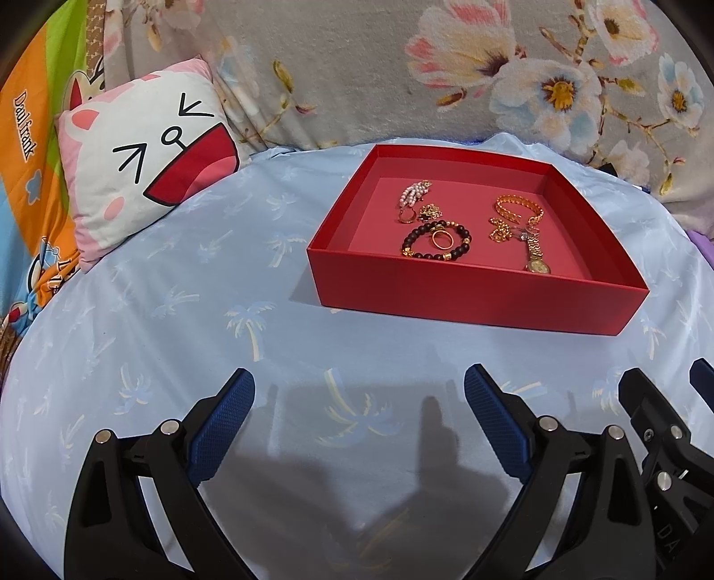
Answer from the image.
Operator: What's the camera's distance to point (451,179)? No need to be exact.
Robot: roughly 325mm
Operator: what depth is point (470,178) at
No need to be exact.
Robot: roughly 317mm
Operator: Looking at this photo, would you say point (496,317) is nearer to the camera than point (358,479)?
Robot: no
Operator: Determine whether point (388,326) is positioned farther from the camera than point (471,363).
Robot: yes
